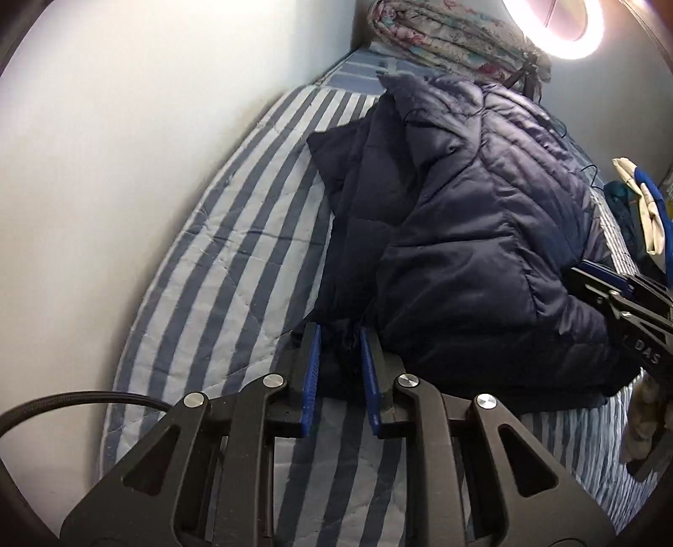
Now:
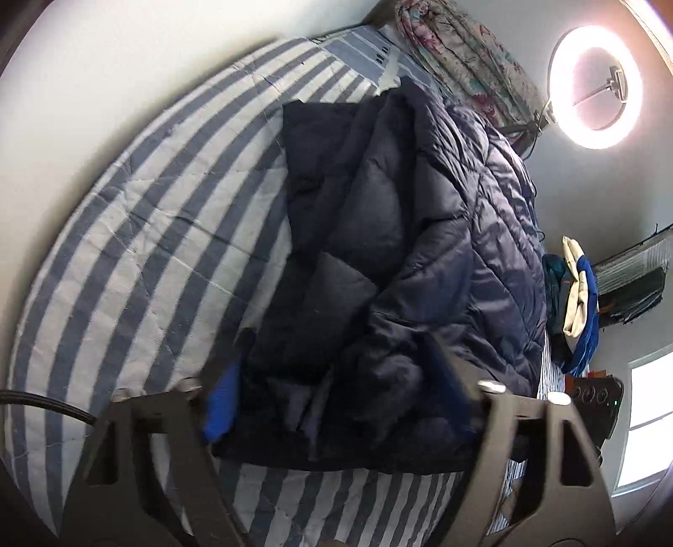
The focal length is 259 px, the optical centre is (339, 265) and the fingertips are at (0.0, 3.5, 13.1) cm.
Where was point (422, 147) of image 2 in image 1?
[406, 117]
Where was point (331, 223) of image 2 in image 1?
[351, 198]
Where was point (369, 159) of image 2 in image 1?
[368, 145]
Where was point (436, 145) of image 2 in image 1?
[416, 110]
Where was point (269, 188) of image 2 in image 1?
[314, 198]
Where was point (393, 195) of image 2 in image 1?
[394, 161]
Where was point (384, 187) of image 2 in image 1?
[385, 158]
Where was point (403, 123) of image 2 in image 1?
[392, 109]
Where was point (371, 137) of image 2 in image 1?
[369, 130]
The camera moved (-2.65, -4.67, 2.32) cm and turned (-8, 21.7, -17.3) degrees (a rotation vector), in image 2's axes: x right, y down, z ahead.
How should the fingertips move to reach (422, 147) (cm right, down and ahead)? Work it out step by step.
In image 1: (406, 117)
Lens distortion: too large to triangulate
Depth ≈ 15.0 cm
Right of the camera ≈ 5.4 cm
Down from the camera ≈ -7.7 cm
From the fingertips = (right, down, depth) − fingertips = (5.4, -7.7, 15.0) − (0.0, 3.5, 13.1) = (5.4, -11.2, 1.9) cm
Would closing now pinch that exact spot? no
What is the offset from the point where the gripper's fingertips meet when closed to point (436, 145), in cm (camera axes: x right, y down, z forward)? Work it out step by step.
In image 1: (416, 110)
Lens distortion: too large to triangulate
Depth ≈ 14.7 cm
Right of the camera ≈ 6.3 cm
Down from the camera ≈ -7.8 cm
From the fingertips = (right, down, depth) − fingertips = (6.3, -7.8, 14.7) − (0.0, 3.5, 13.1) = (6.3, -11.3, 1.6) cm
Would closing now pinch that exact spot? no
